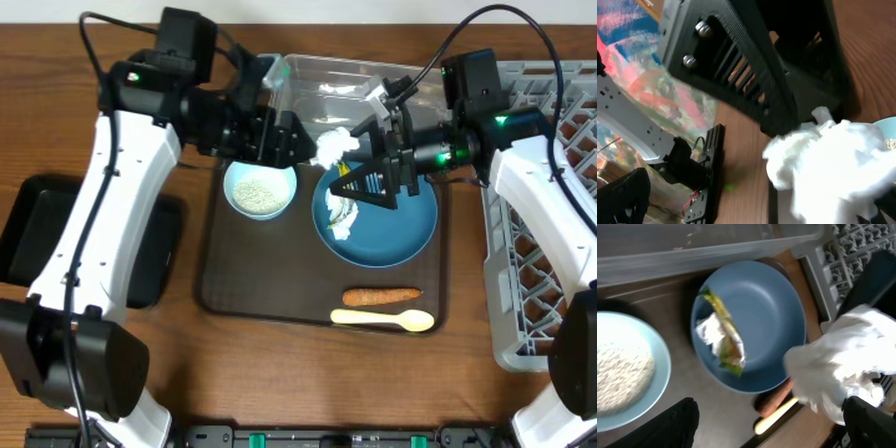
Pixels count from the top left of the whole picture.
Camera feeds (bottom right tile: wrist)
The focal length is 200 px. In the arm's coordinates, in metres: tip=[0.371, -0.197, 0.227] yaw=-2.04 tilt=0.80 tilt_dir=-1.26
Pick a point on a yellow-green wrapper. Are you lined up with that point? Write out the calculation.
Yellow-green wrapper: pixel (721, 336)
Where the gripper would land if lowered vertically: (671, 369)
Error right in the image ≈ 0.061 m
Error up in the image ≈ 0.049 m
Image right, in the arm's axes = (cos(yaw), sin(yaw)) = (cos(-2.04), sin(-2.04)) = (-0.452, -0.892)
Image up, in the arm's axes = (-sin(yaw), cos(yaw)) = (0.892, -0.452)
Move = error right × image right + error up × image up = 0.061 × (-0.452, -0.892) + 0.049 × (0.892, -0.452) = (0.016, -0.077) m
New position = tip + move = (0.371, -0.197) + (0.016, -0.077) = (0.387, -0.274) m
Distance to move = √(0.016² + (-0.077)²) = 0.079 m
Lined up (within 0.02 m)? 0.079 ≥ 0.02, so no
